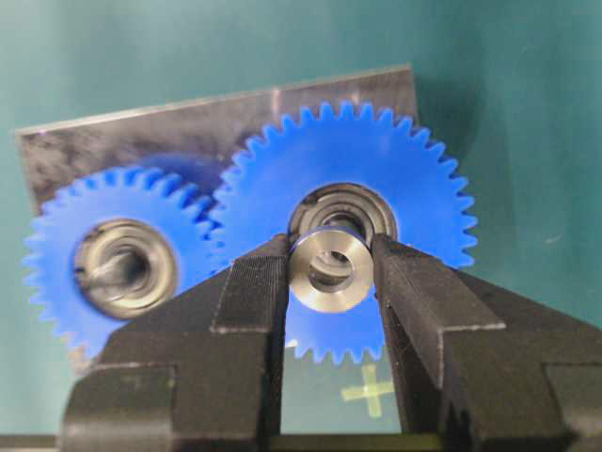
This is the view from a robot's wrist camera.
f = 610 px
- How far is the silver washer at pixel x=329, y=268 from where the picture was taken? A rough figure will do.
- The camera sees the silver washer at pixel x=329, y=268 at a depth of 17 cm.
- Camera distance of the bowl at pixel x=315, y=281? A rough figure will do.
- There isn't a bowl in this view.
